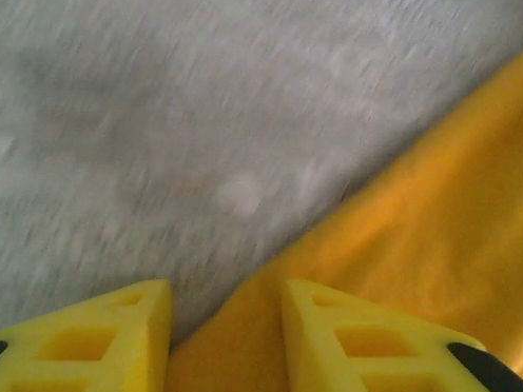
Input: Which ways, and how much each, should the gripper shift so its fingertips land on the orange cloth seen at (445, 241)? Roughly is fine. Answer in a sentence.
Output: Move 56 mm right, 4 mm up and 17 mm forward.
